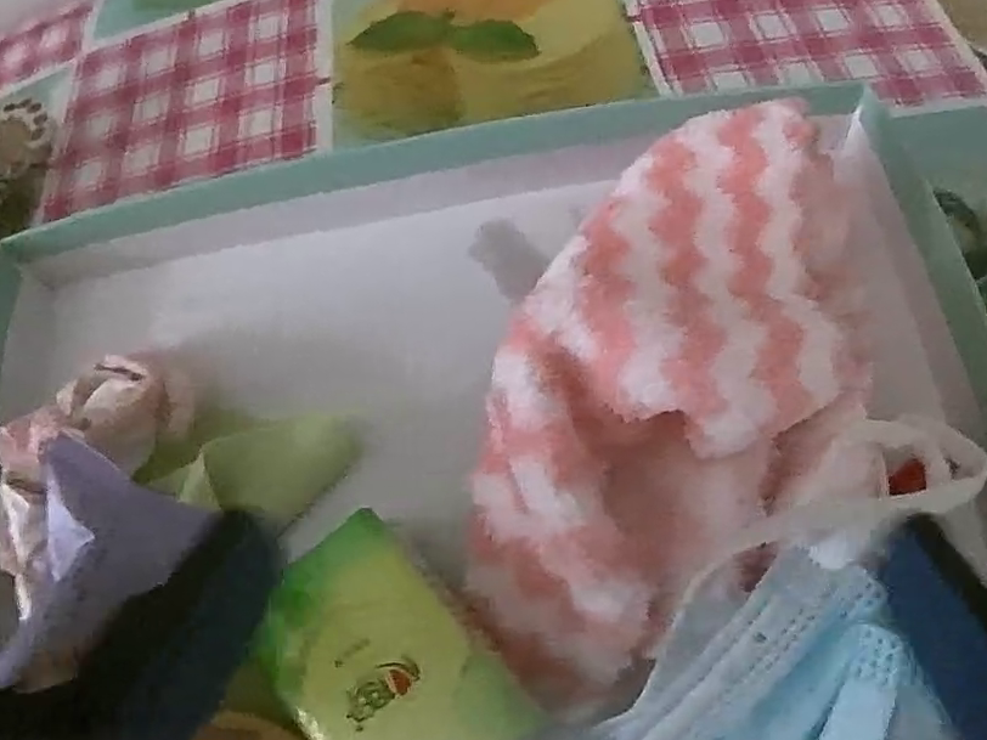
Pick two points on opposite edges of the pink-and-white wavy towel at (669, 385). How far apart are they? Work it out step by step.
Physical size ~ 12.0 cm
Opposite edges: (468, 556), (848, 235)
Apparent size = sqrt((848 - 468)**2 + (556 - 235)**2) = 497 px
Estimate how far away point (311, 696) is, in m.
0.140
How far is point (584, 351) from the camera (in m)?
0.146
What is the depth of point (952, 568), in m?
0.087
